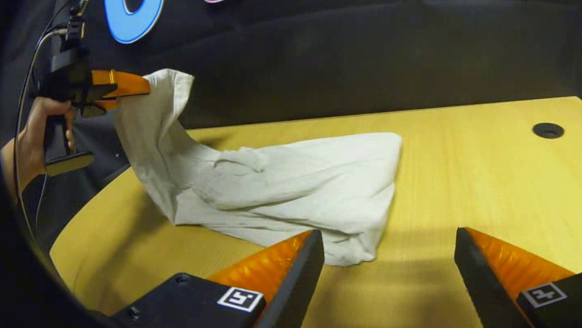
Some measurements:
Q: Camera distance of pixel <333, 4>?
A: about 34.8 centimetres
Q: What distance separates pixel <187, 222> from the tabletop at <555, 188>?
A: about 49.0 centimetres
Q: Is it the trousers at <285, 192> or pixel <199, 32> that's closer to the camera?
A: the trousers at <285, 192>
Q: What's the range from the camera to pixel <243, 60>?
A: about 50.0 centimetres
Q: How far is the trousers at <285, 192> away from pixel <448, 113>?
A: about 32.9 centimetres
